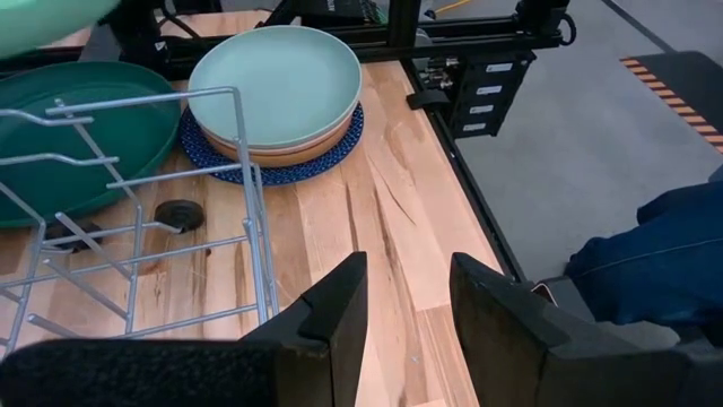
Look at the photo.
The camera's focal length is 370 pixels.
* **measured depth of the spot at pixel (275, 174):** 38.7 cm
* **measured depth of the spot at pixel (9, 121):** 41.8 cm
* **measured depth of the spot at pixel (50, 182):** 37.8 cm
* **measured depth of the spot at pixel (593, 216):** 126.8 cm
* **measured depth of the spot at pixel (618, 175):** 138.6 cm
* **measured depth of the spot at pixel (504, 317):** 6.8 cm
